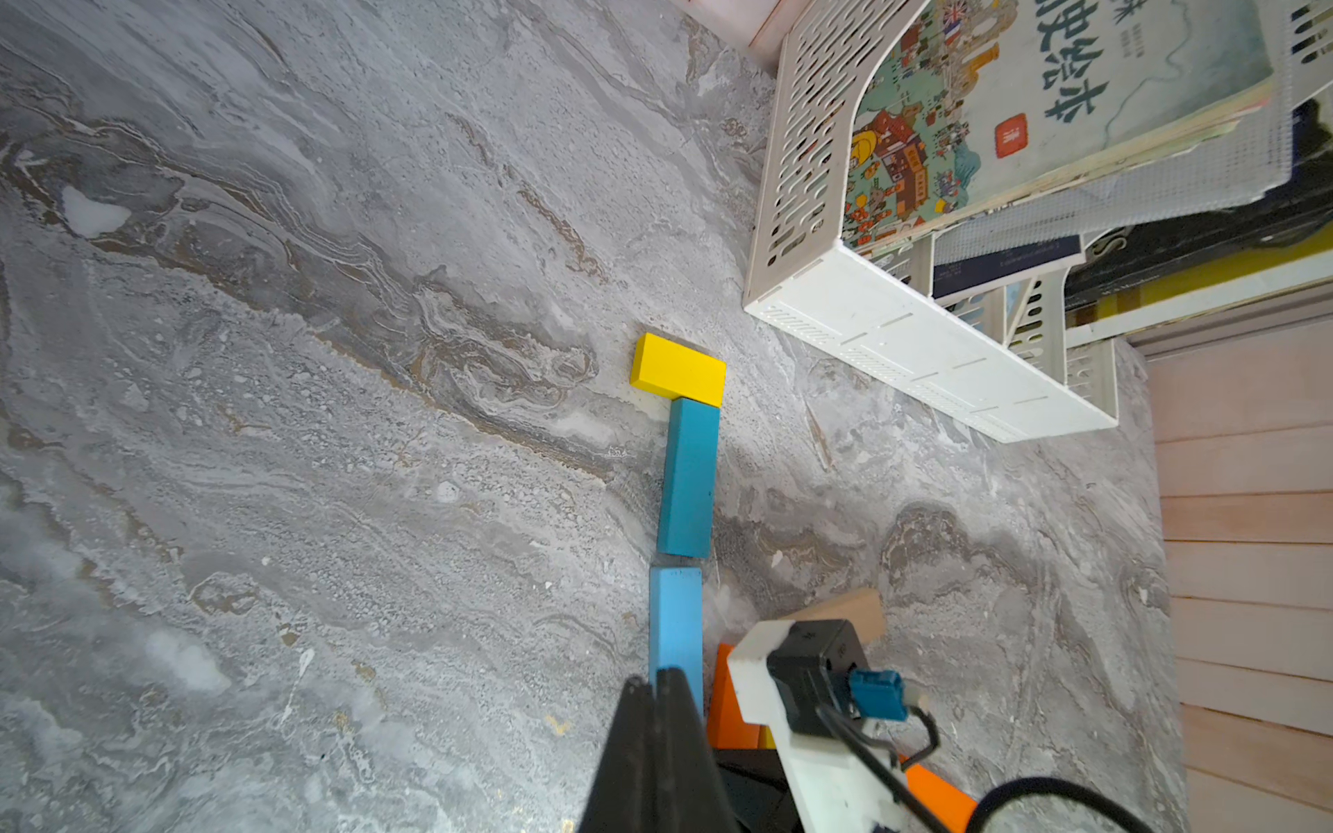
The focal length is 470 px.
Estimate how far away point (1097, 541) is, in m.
0.507
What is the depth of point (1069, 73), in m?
0.238
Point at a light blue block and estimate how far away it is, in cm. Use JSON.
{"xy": [675, 620], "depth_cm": 26.7}
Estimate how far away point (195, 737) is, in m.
0.185
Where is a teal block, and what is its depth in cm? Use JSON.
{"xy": [690, 480], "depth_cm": 28.4}
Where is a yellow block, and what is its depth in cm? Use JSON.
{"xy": [677, 368], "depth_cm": 29.2}
